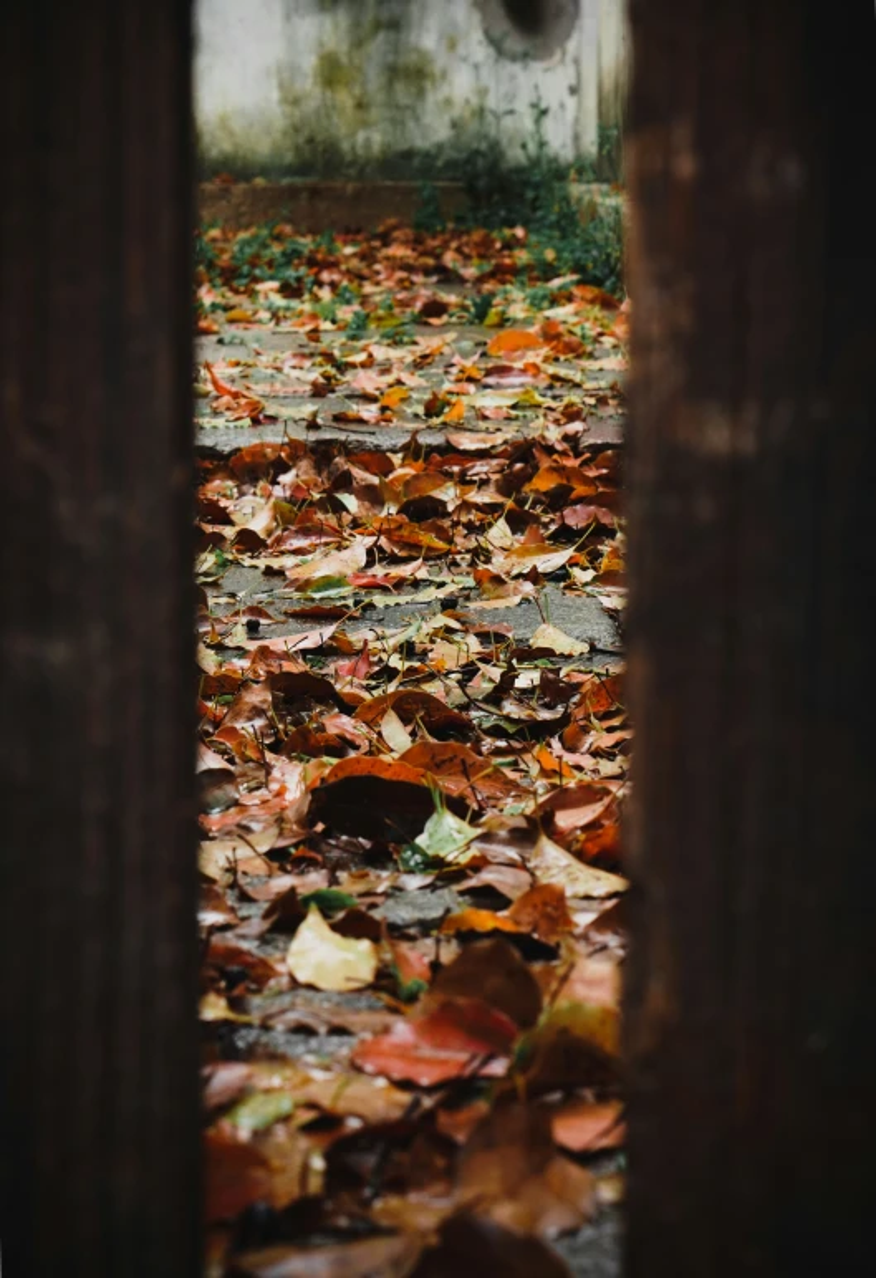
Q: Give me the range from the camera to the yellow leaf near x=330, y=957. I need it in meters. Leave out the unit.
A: 1.181
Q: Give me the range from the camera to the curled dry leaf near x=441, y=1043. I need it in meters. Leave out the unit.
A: 1.124
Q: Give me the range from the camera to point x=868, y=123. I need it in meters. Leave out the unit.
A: 0.999
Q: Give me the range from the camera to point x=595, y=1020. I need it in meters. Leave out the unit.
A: 1.116
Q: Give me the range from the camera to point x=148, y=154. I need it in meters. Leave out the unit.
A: 0.999
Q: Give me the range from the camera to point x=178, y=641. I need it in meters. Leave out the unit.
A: 1.011
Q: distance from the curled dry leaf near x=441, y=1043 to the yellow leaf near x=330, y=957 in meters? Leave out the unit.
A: 0.087
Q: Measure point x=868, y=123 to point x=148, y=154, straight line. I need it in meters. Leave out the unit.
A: 0.310
